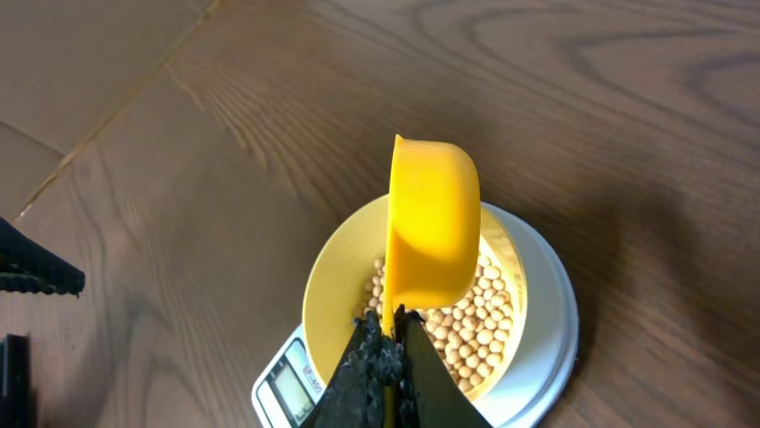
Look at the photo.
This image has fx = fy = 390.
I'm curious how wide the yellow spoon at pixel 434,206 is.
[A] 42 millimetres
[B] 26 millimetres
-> [B]
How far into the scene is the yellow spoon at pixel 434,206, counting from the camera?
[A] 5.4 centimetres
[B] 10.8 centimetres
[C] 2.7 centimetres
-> [B]
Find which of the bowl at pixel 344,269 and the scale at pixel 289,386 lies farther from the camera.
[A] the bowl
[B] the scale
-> [B]
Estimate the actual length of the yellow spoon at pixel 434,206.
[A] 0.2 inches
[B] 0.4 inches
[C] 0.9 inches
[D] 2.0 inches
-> [D]
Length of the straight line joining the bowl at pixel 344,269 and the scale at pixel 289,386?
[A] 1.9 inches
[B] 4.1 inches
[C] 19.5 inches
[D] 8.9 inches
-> [B]
